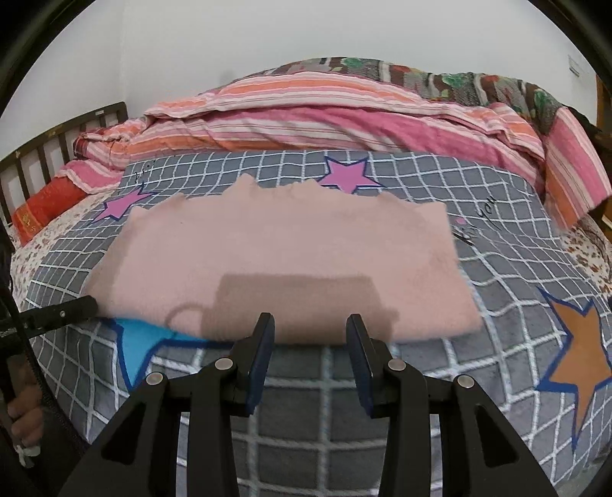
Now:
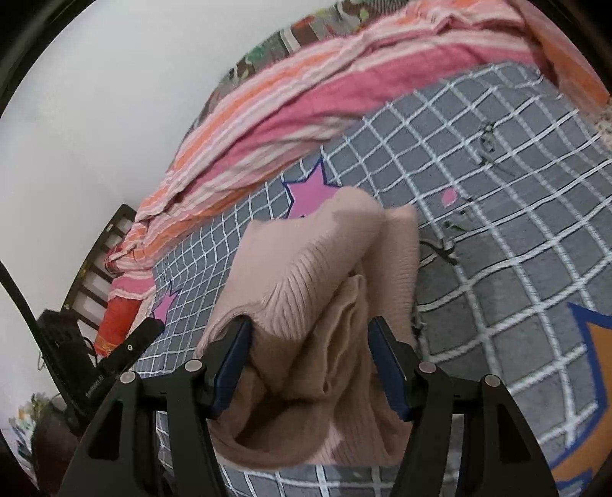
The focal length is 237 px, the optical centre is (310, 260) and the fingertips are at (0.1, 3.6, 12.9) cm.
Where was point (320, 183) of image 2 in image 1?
[359, 173]
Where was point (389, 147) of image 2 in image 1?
[421, 179]
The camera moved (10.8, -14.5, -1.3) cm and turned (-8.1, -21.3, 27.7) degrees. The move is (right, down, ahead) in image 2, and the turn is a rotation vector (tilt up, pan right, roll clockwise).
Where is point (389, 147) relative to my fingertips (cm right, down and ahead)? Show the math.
Same point in image 1: (421, 179)
Lens distortion: too large to triangulate
Estimated depth: about 27.3 cm
Right of the camera: about 10.3 cm
Down from the camera: about -14.9 cm
Offset = (right, down, depth) - fingertips = (10.3, -14.9, 27.3) - (0.1, 3.6, 12.9) = (10.2, -18.5, 14.4) cm
Between the fingers? no
